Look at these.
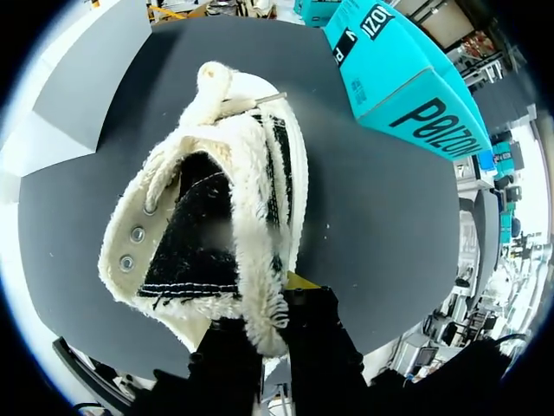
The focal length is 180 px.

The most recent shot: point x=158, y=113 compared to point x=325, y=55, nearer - point x=158, y=113
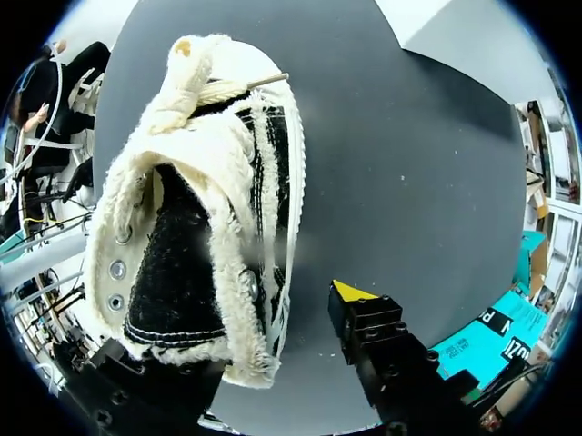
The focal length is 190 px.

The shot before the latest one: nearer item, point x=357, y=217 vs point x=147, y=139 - point x=147, y=139
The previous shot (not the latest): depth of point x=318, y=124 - 0.226 metres
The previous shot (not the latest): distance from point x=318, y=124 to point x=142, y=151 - 0.231 metres
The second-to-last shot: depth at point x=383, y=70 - 0.157 metres
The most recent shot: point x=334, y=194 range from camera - 0.137 metres
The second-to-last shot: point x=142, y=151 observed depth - 0.169 metres
